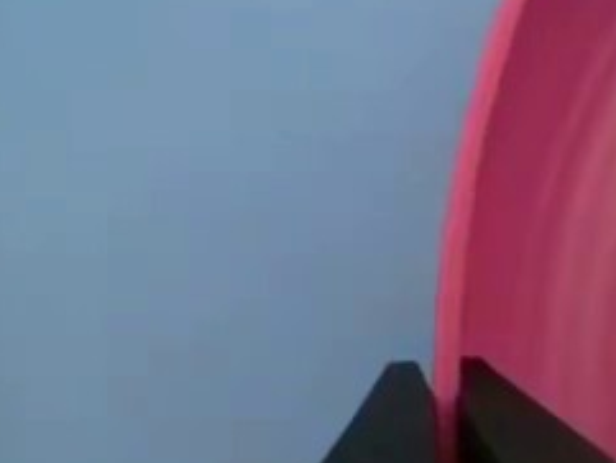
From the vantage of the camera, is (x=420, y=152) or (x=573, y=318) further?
(x=420, y=152)

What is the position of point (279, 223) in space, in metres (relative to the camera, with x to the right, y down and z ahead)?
(-0.008, -0.002, 0.241)

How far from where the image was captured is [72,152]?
258mm

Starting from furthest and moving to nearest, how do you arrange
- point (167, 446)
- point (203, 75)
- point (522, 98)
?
point (203, 75), point (167, 446), point (522, 98)

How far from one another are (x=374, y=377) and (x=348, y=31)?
110 millimetres

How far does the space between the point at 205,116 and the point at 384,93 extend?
55 millimetres

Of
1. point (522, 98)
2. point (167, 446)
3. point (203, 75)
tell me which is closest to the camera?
point (522, 98)

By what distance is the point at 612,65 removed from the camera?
0.433 ft

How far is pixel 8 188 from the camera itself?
0.839 feet

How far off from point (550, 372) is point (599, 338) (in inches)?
0.41

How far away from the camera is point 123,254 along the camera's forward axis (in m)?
0.241

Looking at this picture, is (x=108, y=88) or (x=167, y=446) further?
(x=108, y=88)

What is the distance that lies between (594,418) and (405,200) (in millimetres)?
115

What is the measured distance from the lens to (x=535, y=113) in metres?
0.125

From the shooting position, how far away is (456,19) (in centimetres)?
25.4

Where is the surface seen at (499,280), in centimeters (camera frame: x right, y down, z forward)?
(2.8, 0.7, 12.2)

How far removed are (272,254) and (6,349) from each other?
0.078m

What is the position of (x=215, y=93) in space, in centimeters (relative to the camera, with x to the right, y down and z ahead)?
(-2.8, -4.2, 25.8)

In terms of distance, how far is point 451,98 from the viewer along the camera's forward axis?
0.796ft

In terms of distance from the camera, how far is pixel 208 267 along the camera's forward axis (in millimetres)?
239

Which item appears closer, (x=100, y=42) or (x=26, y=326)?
(x=26, y=326)

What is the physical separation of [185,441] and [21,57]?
5.45 inches

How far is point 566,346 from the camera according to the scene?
127 millimetres
